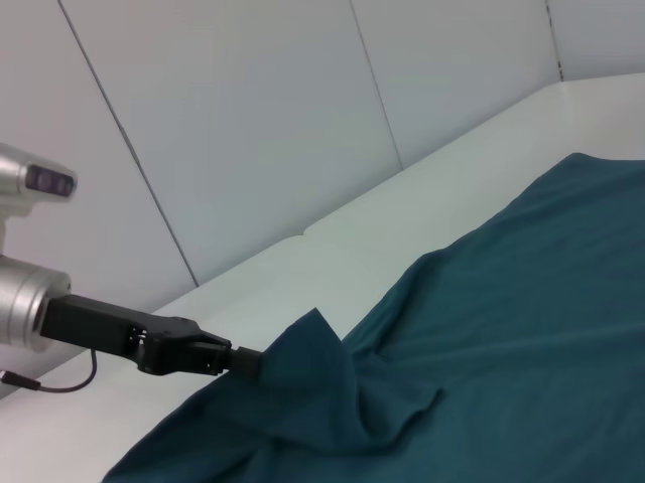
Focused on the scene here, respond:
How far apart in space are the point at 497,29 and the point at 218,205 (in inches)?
22.23

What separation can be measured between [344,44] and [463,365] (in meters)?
0.585

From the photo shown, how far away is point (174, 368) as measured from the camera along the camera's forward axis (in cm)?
41.2

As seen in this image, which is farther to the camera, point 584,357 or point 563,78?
point 563,78

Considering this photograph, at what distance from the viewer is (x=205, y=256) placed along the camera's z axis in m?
0.834

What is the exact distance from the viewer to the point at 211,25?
781 mm

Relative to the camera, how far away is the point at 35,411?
650 millimetres

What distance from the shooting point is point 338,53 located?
0.884 metres

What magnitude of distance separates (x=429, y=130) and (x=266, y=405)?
670mm

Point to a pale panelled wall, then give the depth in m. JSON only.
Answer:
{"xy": [253, 121], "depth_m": 0.834}

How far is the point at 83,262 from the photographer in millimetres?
754

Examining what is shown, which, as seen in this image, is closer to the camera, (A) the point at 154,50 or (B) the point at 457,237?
(B) the point at 457,237

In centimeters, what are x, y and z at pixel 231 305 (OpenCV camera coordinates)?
(-11.4, 7.4, 71.8)

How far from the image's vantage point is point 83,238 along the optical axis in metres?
0.749

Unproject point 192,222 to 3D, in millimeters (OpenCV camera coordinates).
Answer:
(-180, -27, 816)

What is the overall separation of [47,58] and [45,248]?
0.713 ft

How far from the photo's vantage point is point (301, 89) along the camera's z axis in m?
0.863

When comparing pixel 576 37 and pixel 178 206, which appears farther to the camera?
pixel 576 37
